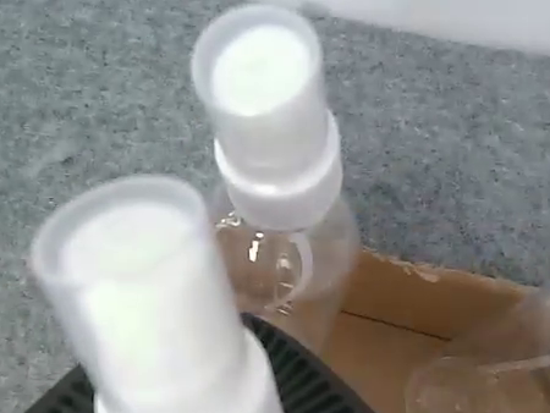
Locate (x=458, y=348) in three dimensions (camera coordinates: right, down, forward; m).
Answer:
(0.070, 0.054, 0.211)

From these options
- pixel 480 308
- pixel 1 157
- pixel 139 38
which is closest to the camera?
pixel 480 308

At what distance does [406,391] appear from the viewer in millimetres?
202

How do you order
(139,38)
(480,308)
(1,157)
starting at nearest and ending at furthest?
(480,308), (1,157), (139,38)

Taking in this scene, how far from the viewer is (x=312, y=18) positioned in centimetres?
29.3

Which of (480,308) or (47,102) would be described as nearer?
(480,308)

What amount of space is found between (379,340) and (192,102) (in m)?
0.136

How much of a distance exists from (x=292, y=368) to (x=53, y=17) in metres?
0.241

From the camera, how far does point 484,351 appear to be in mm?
202

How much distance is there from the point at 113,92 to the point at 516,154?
189mm

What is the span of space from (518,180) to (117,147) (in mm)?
181

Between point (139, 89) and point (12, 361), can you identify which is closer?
point (12, 361)

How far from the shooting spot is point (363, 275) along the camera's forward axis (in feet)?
0.606

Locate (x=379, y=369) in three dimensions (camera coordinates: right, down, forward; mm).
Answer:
(39, 61, 205)

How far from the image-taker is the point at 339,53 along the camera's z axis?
0.283 metres

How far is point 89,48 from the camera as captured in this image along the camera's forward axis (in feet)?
0.879

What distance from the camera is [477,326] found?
193mm

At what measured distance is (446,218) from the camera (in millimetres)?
243

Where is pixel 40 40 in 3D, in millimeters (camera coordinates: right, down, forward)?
(-113, -80, 267)

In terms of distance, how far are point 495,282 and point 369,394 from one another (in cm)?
6.2

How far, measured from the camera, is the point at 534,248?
0.789 ft

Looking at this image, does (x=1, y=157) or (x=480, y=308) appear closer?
(x=480, y=308)
